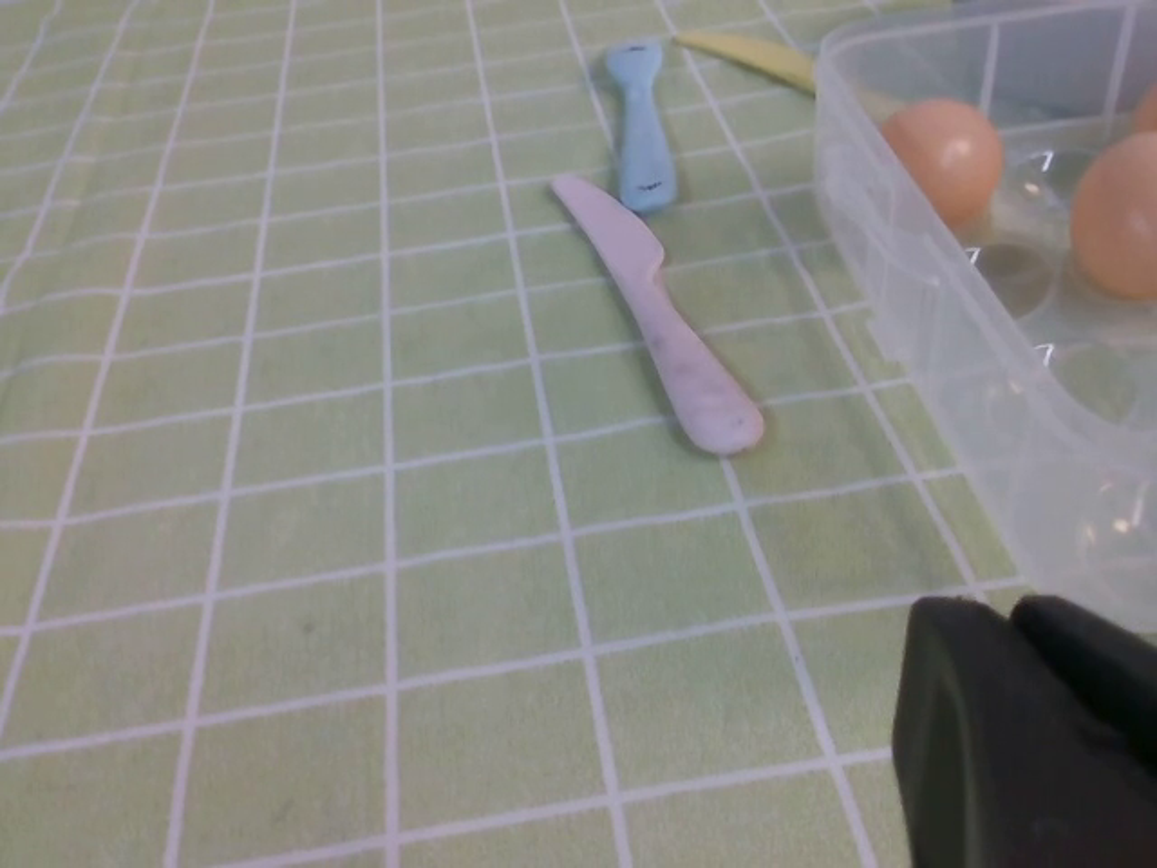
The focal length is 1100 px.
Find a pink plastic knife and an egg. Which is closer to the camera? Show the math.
Pink plastic knife: at (716, 415), depth: about 31.4 cm
Egg: at (946, 143), depth: about 34.9 cm
Depths: 31.4 < 34.9
Answer: pink plastic knife
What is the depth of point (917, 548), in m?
0.282
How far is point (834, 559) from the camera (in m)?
0.282
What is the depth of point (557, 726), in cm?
25.5
